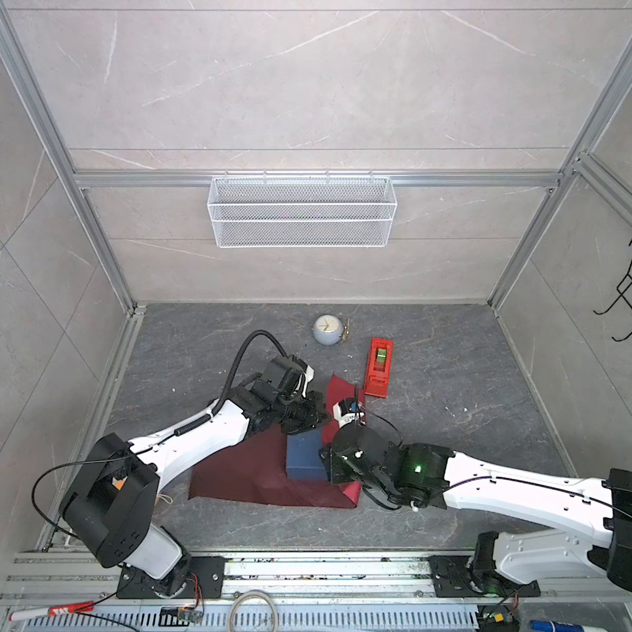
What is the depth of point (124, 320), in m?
1.258
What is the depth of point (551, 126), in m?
0.857
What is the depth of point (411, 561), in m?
0.778
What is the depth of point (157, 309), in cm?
121.8
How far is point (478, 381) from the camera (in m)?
1.051
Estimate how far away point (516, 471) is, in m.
0.492
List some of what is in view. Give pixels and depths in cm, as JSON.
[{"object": "white wire mesh basket", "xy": [237, 218], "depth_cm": 95.2}, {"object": "coiled grey cable", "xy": [231, 621], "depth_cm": 70.8}, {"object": "small round white clock", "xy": [326, 331], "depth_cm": 111.0}]
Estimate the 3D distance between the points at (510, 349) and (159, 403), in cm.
104.3
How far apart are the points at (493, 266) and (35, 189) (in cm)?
121.1
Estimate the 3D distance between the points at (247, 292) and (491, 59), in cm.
83.3
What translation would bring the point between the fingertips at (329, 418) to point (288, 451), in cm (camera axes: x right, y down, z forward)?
-8.8, 7.4, 1.2
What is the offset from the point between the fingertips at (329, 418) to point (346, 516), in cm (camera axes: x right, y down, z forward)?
3.7, 20.9, -0.6
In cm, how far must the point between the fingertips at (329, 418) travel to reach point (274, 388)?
22.1
